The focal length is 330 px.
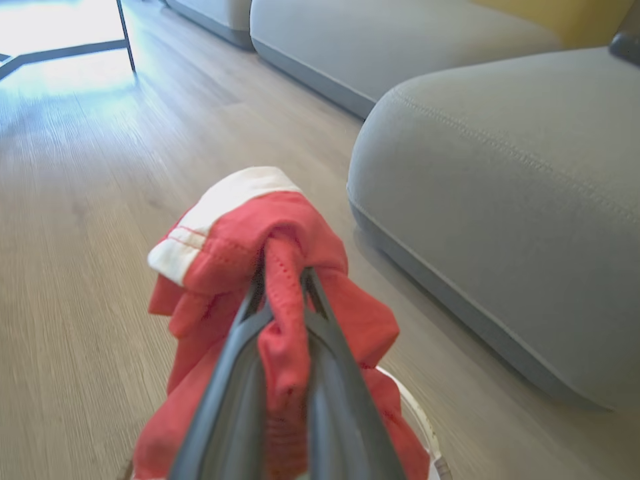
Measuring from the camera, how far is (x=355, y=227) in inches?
30.81

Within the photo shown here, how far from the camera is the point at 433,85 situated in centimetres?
52.8

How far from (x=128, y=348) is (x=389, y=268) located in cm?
51.6

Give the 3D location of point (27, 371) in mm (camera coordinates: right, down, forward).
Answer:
(-462, 209, 469)

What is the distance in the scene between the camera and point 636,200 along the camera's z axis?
0.351 metres

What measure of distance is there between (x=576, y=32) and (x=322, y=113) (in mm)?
815

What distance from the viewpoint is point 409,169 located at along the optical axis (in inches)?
20.67

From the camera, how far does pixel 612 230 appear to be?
1.175ft

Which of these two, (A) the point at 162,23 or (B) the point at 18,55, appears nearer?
(B) the point at 18,55

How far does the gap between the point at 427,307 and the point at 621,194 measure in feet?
1.180

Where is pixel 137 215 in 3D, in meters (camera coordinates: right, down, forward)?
(-0.427, -0.057, 0.724)

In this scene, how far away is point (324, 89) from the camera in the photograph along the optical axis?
1201mm

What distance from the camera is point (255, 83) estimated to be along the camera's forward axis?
1.306 meters

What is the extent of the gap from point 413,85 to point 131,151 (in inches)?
31.03

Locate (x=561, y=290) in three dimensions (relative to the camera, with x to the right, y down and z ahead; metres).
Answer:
(0.290, 0.061, 0.410)

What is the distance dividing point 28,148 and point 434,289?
3.707ft

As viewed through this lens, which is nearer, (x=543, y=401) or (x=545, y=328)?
(x=545, y=328)

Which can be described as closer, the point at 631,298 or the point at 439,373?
the point at 631,298

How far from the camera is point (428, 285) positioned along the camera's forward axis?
24.06 inches

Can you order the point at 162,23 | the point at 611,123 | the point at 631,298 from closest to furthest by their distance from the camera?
1. the point at 631,298
2. the point at 611,123
3. the point at 162,23

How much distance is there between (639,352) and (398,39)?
87.8 centimetres

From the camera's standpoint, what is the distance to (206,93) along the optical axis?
1.201 m

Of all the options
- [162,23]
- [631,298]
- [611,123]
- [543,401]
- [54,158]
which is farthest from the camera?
[162,23]
